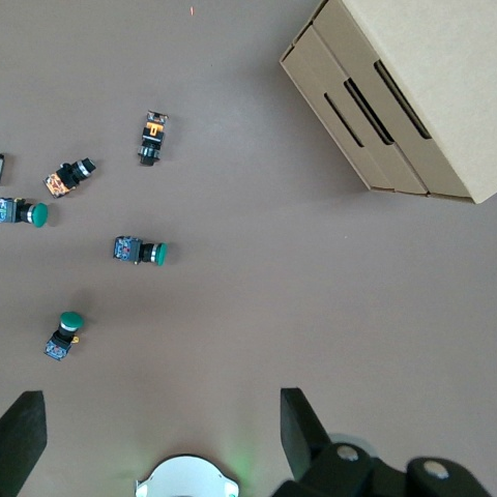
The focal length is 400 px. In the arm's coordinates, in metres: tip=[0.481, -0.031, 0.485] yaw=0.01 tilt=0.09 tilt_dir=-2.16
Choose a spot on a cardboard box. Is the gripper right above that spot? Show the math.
Cardboard box: pixel (437, 94)
Where the gripper would land: (194, 230)
Gap right in the picture ≈ 0.228 m
Gap up in the picture ≈ 0.157 m
Picture right, in the arm's axes = (cos(yaw), sin(yaw)) = (cos(0.01), sin(0.01)) = (1.000, 0.010)
Picture up, in the arm's axes = (-sin(yaw), cos(yaw)) = (-0.010, 1.000)
Move = gap right · picture right + gap up · picture up = 0.228 · (1.000, 0.010) + 0.157 · (-0.010, 1.000) = (0.226, 0.159) m
Goal = tip + move = (0.481, -0.031) + (0.226, 0.159) = (0.707, 0.128) m
Length of the move = √(0.226² + 0.159²) = 0.276 m
Lined up (within 0.02 m)? 0.276 ≥ 0.02, so no
